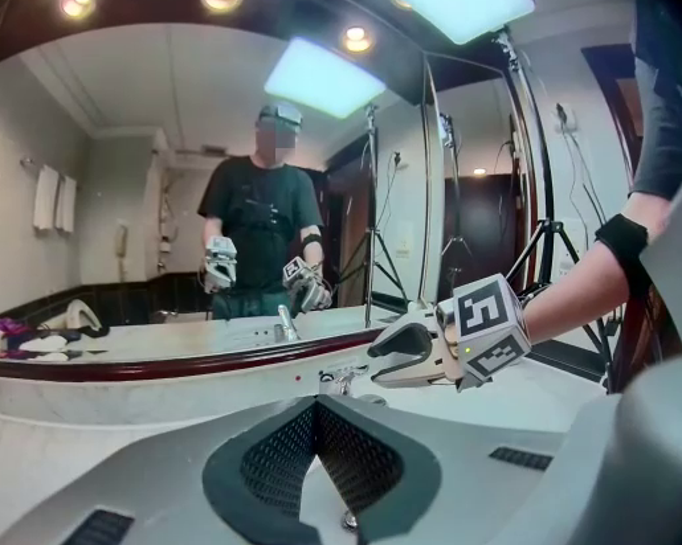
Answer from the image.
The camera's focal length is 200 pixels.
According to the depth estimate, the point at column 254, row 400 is 30.6 cm from the camera.
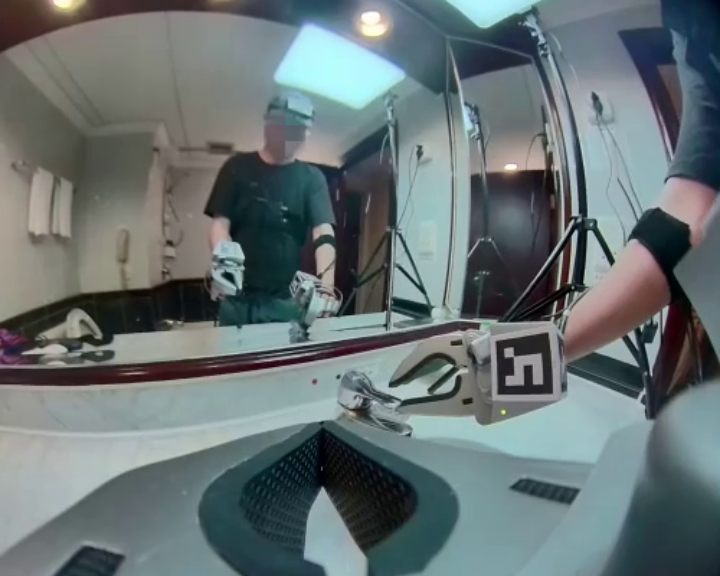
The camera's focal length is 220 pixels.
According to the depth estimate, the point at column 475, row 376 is 21.4 cm from the camera.
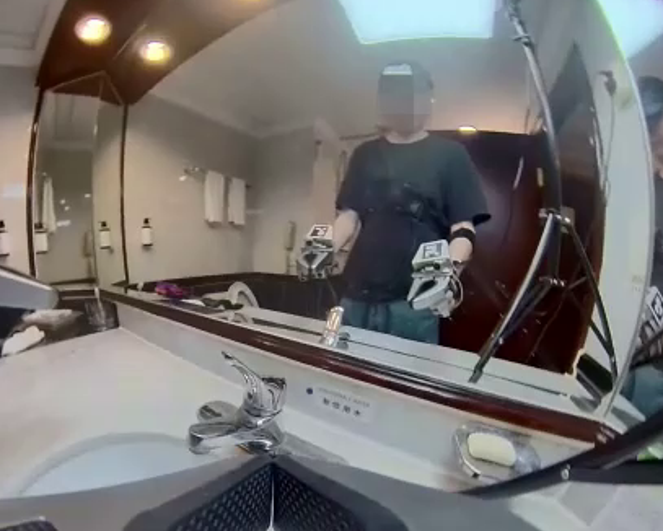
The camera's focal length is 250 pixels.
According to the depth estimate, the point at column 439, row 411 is 28.0 cm from the camera.
